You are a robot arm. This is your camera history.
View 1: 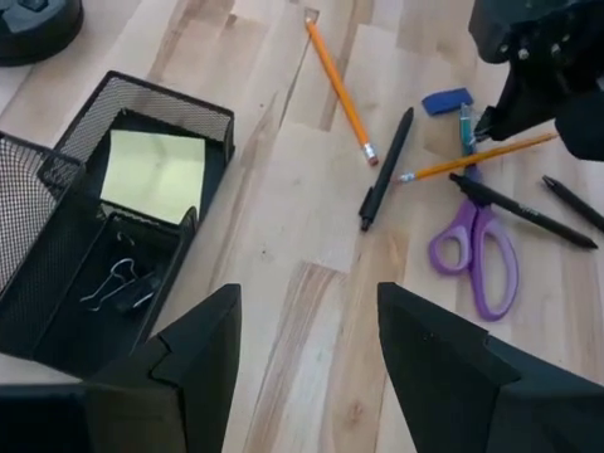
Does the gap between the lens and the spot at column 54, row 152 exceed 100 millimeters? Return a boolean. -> True
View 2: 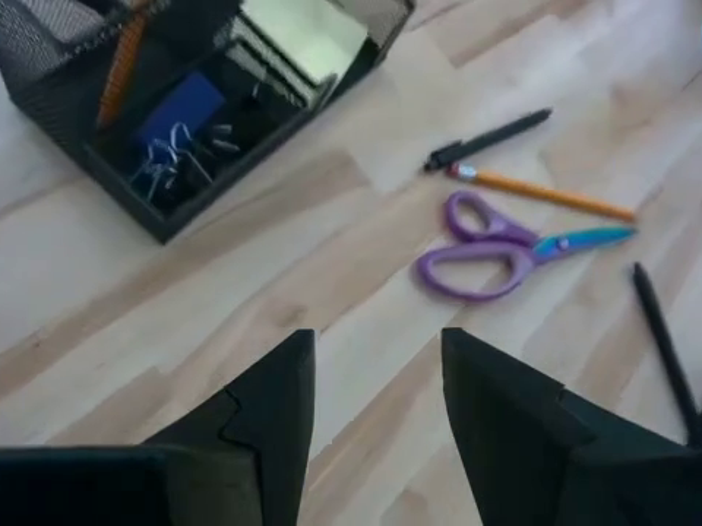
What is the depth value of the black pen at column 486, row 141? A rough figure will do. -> Approx. 346 millimeters
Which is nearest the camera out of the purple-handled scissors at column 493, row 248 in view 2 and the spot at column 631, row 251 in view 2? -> The purple-handled scissors at column 493, row 248 in view 2
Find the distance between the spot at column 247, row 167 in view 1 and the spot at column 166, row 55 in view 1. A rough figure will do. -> Approx. 143 millimeters
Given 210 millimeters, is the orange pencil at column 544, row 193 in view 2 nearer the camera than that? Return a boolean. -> False
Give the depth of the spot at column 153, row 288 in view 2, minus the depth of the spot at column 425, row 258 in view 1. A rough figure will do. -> -106 millimeters
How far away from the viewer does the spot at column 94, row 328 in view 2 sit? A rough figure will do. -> Approx. 217 millimeters
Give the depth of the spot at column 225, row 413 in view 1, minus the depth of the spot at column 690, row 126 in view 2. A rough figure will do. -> -384 millimeters
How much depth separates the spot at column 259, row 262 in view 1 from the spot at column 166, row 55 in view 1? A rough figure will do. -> Approx. 66 millimeters
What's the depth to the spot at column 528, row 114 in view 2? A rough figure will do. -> Approx. 381 millimeters
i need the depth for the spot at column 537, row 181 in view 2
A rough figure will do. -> Approx. 363 millimeters
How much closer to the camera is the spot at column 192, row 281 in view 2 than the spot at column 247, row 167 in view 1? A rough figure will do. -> 103 millimeters
